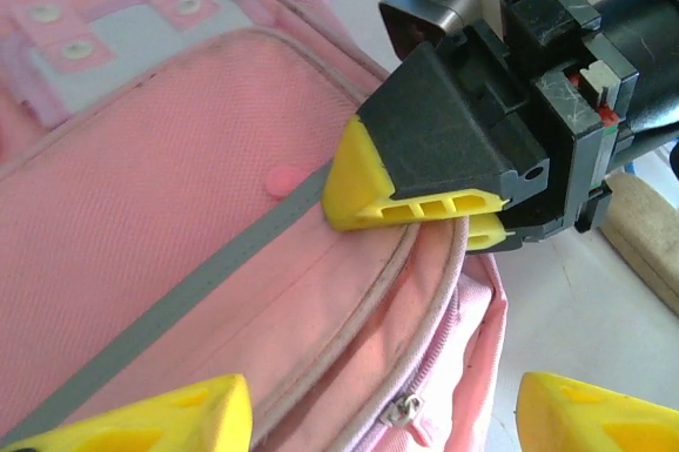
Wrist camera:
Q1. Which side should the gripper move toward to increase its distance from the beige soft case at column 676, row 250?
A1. Left

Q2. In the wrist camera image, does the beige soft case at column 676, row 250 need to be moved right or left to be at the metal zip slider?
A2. Left

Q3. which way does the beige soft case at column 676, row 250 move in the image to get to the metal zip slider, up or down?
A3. Down

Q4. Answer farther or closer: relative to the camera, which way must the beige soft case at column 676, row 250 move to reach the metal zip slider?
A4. Closer

